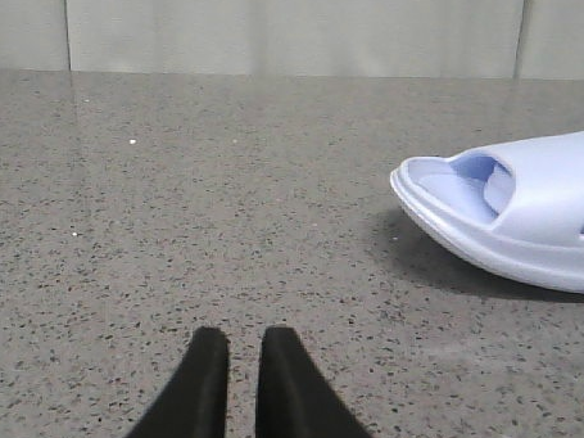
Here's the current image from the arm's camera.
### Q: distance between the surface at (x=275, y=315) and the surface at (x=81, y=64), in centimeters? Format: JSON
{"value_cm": 43.3}

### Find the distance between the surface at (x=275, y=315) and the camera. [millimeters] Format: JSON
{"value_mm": 269}

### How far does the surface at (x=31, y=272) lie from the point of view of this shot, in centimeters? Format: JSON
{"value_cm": 28.7}

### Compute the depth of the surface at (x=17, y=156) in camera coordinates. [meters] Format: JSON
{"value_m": 0.411}

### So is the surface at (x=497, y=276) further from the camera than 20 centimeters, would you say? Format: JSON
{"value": true}

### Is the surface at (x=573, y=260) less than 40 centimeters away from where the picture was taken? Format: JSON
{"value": true}

